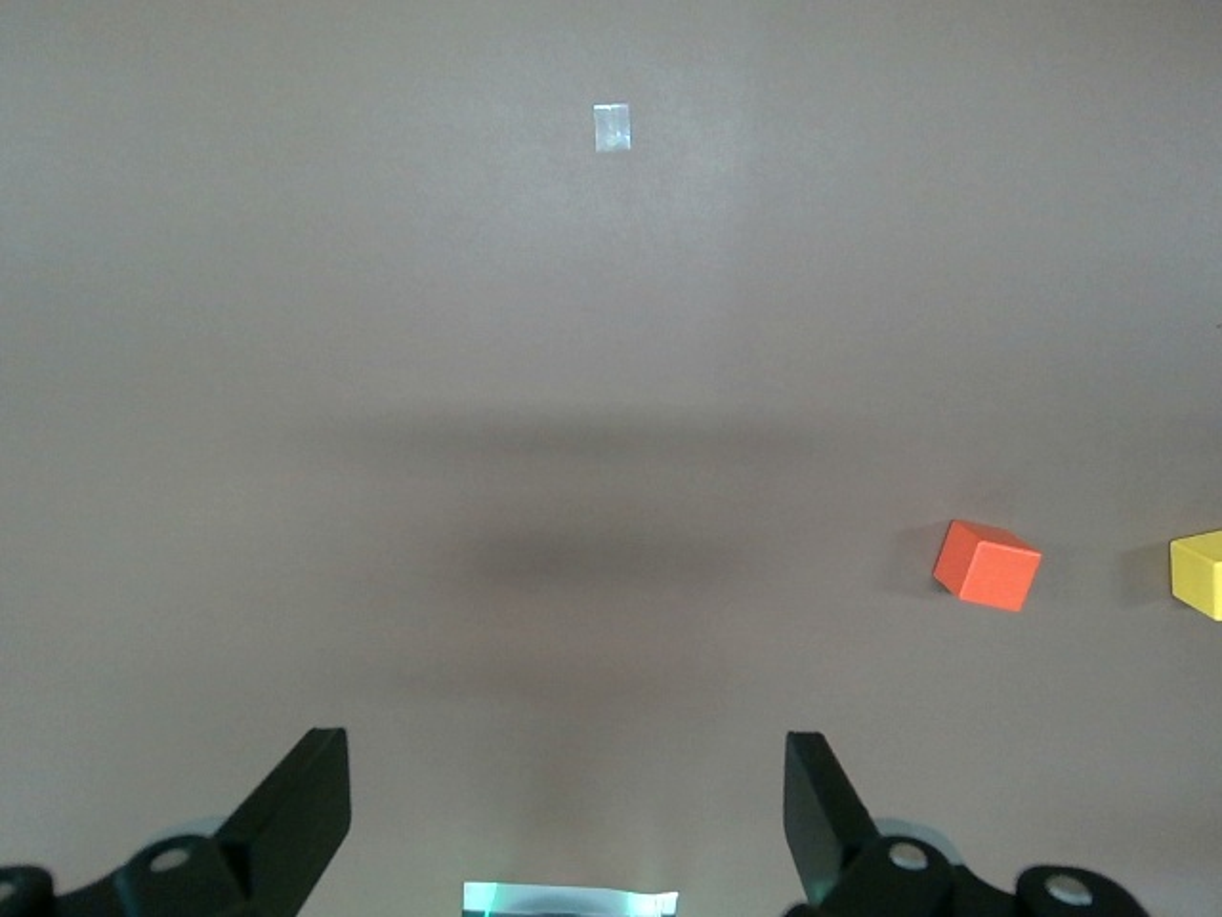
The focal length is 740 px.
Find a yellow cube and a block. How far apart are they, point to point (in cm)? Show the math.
Yellow cube: pixel (1194, 554), depth ~ 56.7 cm
Block: pixel (986, 564), depth ~ 54.3 cm
Gap across the image ~ 17.4 cm
Depth gap = 56.7 - 54.3 = 2.4 cm
Distance = sqrt(gap across the image**2 + depth gap**2) = sqrt(17.4**2 + 2.4**2) = 17.6 cm
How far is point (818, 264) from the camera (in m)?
0.533
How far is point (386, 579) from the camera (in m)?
0.595
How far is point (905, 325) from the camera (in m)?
0.544
